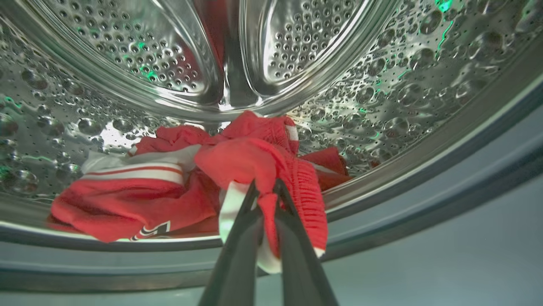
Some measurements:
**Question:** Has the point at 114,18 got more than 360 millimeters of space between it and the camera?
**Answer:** No

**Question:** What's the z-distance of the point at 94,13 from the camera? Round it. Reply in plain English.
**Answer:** The camera is separated from the point at 94,13 by 23 centimeters.

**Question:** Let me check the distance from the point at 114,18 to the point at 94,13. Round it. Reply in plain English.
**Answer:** The 3D distance between the point at 114,18 and the point at 94,13 comes to 2 centimeters.

